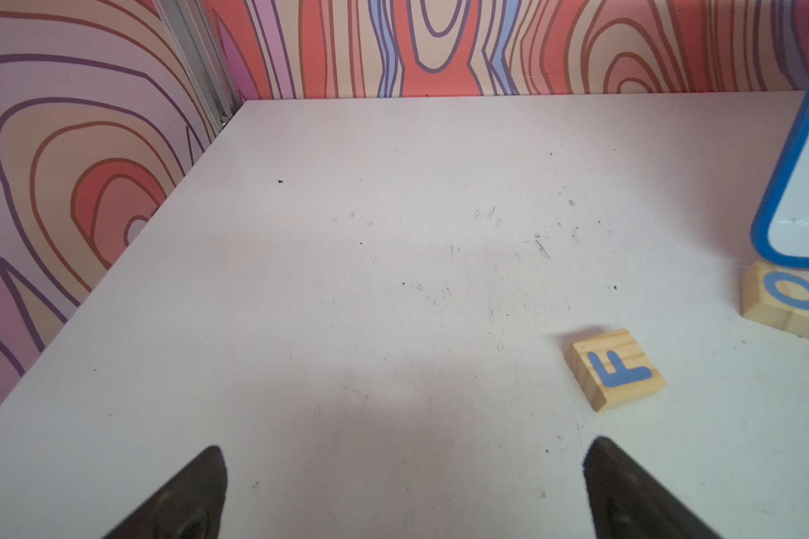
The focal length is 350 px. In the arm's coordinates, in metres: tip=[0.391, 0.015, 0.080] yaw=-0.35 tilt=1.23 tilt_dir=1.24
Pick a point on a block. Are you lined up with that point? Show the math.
Block: at (614, 372)
Spot straight below the gripper: (400, 518)
Error right in the image ≈ 0.101 m
Error up in the image ≈ 0.050 m
Image right, in the arm's axes = (cos(yaw), sin(yaw)) = (cos(-0.35), sin(-0.35)) = (0.939, -0.343)
Image up, in the arm's axes = (-sin(yaw), cos(yaw)) = (0.343, 0.939)
Move = error right * image right + error up * image up = 0.101 * (0.939, -0.343) + 0.050 * (0.343, 0.939) = (0.112, 0.012) m
New position = tip + move = (0.391, 0.015) + (0.112, 0.012) = (0.503, 0.027) m
Length of the move = sqrt(0.112^2 + 0.012^2) = 0.113 m
Lined up (within 0.02 m)? 0.113 >= 0.02, so no
